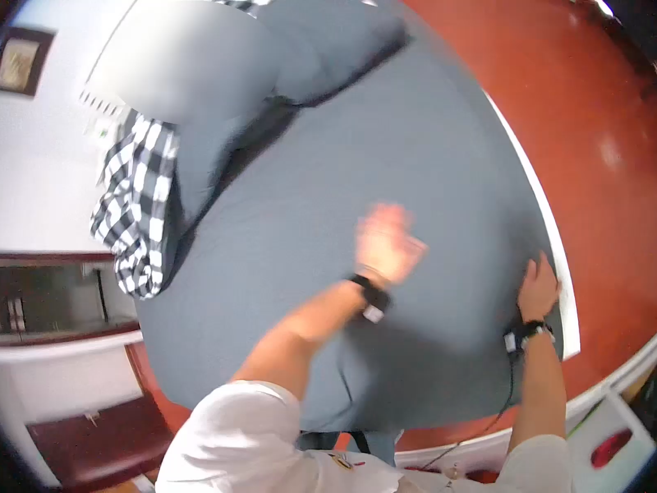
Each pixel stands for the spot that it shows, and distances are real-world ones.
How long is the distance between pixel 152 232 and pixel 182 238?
134 millimetres

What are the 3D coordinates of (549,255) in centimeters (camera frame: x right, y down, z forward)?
(50.4, 3.0, 41.1)

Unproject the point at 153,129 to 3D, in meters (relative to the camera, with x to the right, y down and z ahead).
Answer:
(-0.492, -0.315, 0.521)

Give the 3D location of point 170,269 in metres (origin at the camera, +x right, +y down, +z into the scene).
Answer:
(-0.559, 0.089, 0.769)

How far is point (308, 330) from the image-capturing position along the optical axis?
0.318 metres

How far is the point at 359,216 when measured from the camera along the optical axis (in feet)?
1.673

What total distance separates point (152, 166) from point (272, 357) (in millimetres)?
591

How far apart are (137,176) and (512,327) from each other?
3.208 ft

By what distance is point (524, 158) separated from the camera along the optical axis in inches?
17.86

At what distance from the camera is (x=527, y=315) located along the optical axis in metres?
0.361

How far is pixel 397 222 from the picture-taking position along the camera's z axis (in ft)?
1.524

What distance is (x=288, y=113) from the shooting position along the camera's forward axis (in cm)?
53.4

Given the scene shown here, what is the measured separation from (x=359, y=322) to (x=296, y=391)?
220mm

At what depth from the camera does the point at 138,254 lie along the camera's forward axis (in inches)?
30.45

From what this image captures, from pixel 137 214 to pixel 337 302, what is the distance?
63.0 cm

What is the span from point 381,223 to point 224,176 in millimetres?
446

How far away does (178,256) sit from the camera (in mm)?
753

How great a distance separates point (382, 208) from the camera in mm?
481

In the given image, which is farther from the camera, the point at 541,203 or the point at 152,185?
the point at 152,185
